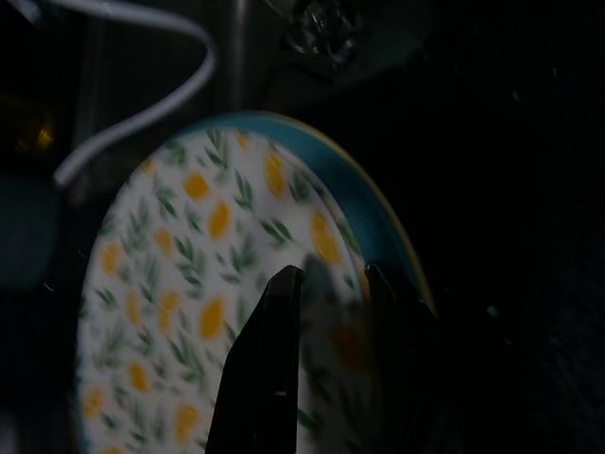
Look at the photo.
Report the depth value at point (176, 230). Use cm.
17.5

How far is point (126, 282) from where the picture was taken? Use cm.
20.8

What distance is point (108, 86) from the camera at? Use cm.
43.9

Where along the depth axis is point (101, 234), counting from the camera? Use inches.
8.8

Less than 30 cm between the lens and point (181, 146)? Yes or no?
yes

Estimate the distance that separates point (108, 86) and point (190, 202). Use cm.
35.5

